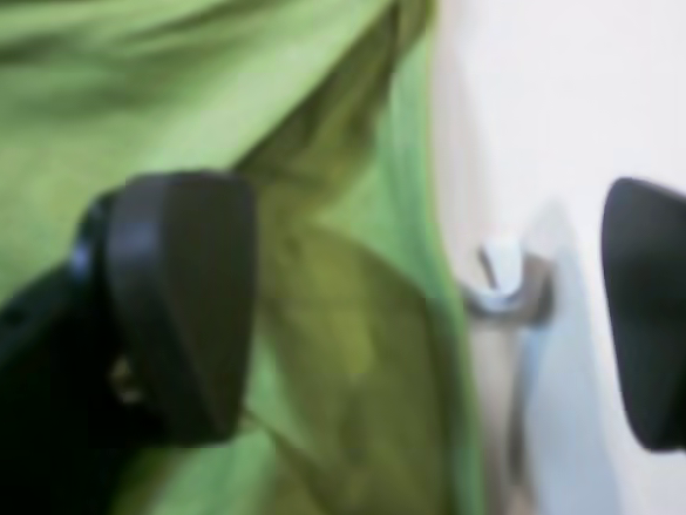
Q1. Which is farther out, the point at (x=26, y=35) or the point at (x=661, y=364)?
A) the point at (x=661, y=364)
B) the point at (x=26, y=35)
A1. B)

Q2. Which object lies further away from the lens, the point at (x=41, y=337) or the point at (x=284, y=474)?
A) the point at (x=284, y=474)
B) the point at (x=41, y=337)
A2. A)

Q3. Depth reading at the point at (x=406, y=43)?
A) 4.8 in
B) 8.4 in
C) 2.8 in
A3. A)

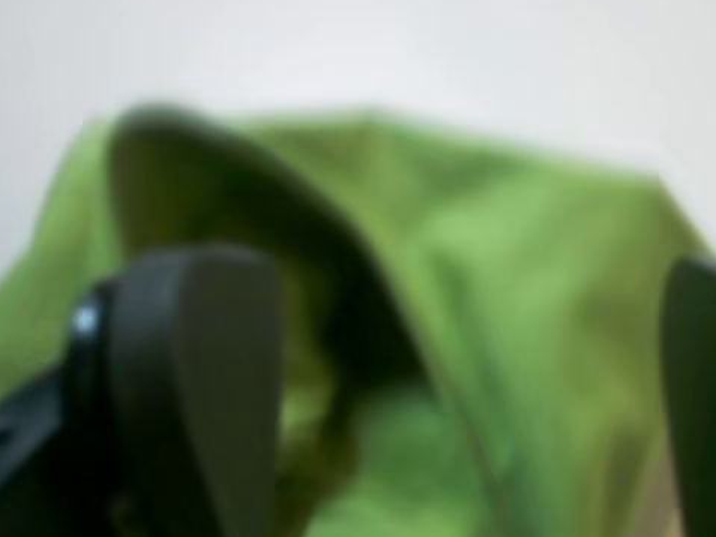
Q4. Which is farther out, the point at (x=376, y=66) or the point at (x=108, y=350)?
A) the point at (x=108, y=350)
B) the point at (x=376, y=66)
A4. B)

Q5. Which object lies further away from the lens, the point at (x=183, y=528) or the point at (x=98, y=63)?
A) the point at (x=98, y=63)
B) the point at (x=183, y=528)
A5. A)

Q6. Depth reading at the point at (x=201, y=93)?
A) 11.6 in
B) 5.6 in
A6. A)

